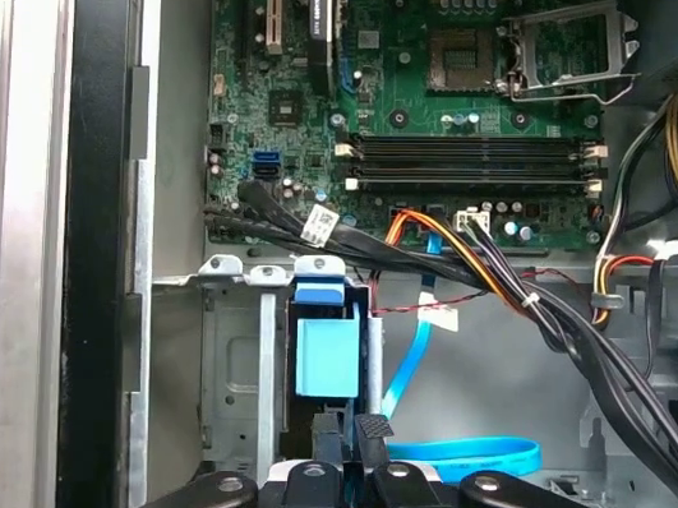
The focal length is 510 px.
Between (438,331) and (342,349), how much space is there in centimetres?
17.4

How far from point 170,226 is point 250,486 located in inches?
7.09

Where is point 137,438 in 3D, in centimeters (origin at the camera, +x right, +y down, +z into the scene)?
(-6.7, 6.1, 16.5)

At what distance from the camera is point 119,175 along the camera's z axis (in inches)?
6.33

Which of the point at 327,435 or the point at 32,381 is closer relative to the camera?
the point at 327,435

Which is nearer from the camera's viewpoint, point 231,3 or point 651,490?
point 651,490

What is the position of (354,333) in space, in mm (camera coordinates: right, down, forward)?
(5, 28, 177)

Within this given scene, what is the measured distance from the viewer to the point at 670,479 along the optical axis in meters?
0.207

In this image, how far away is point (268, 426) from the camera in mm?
178

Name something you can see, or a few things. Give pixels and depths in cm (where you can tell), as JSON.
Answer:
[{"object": "blue ribbon cable", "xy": [465, 451]}, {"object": "motherboard", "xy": [471, 72], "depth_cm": 32.1}]

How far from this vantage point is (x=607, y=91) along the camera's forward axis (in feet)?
0.994

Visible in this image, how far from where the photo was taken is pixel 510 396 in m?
0.336

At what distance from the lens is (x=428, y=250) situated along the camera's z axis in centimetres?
28.0

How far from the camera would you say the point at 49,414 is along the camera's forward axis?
33.4cm

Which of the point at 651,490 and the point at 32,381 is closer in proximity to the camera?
the point at 651,490

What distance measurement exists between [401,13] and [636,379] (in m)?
0.248

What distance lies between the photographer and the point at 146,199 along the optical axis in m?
0.167

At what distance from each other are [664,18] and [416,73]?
134 millimetres
